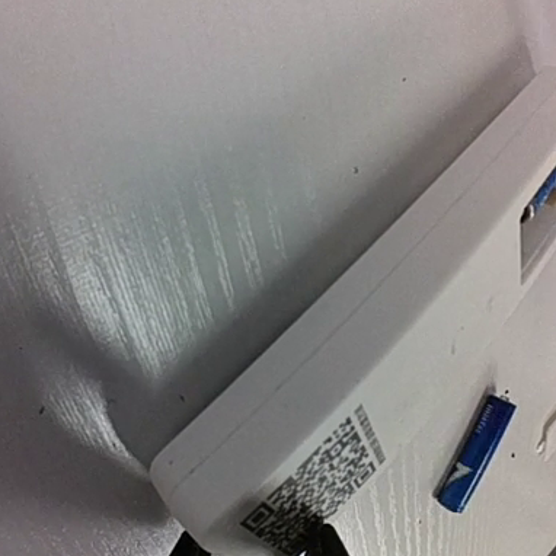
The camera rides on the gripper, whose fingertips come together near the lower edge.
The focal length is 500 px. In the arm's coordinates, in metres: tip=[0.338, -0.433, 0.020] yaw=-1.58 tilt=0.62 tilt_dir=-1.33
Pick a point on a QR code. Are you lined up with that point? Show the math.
QR code: pixel (316, 492)
Going straight down, the gripper lands at: (255, 550)
Offset right in the picture ≈ 0.006 m
Offset up in the picture ≈ 0.021 m
Picture right, in the arm's axes = (cos(yaw), sin(yaw)) = (cos(-1.58), sin(-1.58)) = (-0.009, -1.000)
Picture up, in the arm's axes = (-sin(yaw), cos(yaw)) = (1.000, -0.009)
Move = offset right * picture right + offset up * picture up = 0.006 * (-0.009, -1.000) + 0.021 * (1.000, -0.009) = (0.021, -0.006) m
Goal = tip + move = (0.338, -0.433) + (0.021, -0.006) = (0.359, -0.439) m
Length of the move = sqrt(0.021^2 + (-0.006)^2) = 0.022 m
Lined up (within 0.02 m)? 0.022 >= 0.02, so no
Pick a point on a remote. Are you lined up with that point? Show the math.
Remote: pixel (387, 339)
Going straight down, the gripper lands at: (255, 550)
Offset right in the picture ≈ 0.019 m
Offset up in the picture ≈ 0.047 m
Picture right, in the arm's axes = (cos(yaw), sin(yaw)) = (cos(-1.58), sin(-1.58)) = (-0.009, -1.000)
Picture up, in the arm's axes = (-sin(yaw), cos(yaw)) = (1.000, -0.009)
Move = offset right * picture right + offset up * picture up = 0.019 * (-0.009, -1.000) + 0.047 * (1.000, -0.009) = (0.047, -0.019) m
Goal = tip + move = (0.338, -0.433) + (0.047, -0.019) = (0.385, -0.452) m
Length of the move = sqrt(0.047^2 + (-0.019)^2) = 0.051 m
Lined up (within 0.02 m)? 0.051 >= 0.02, so no
